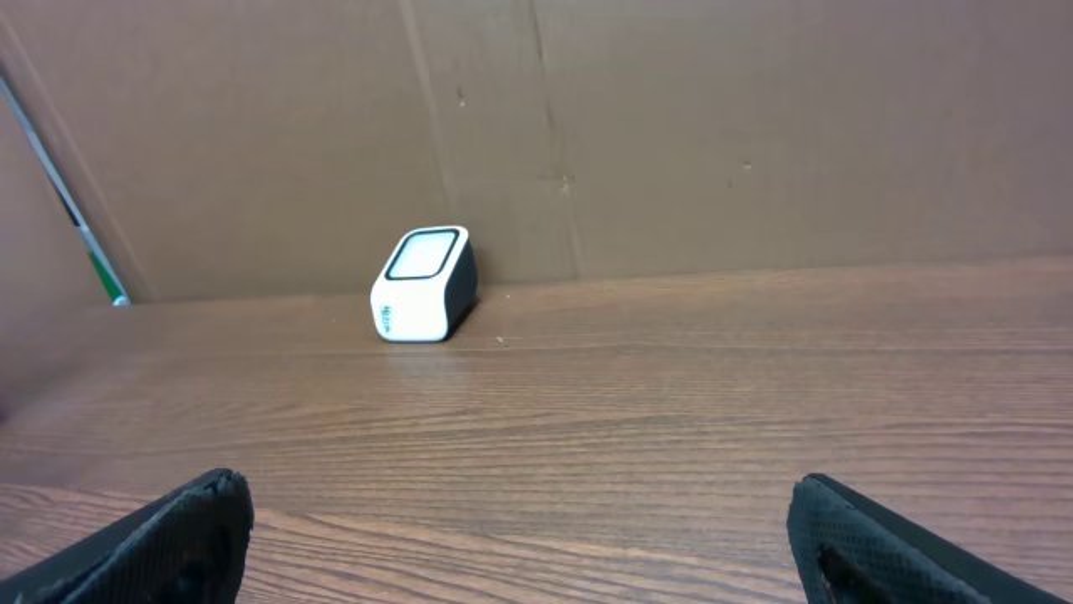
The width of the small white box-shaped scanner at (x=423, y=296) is 11 centimetres.
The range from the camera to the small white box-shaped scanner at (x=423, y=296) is 56 centimetres.
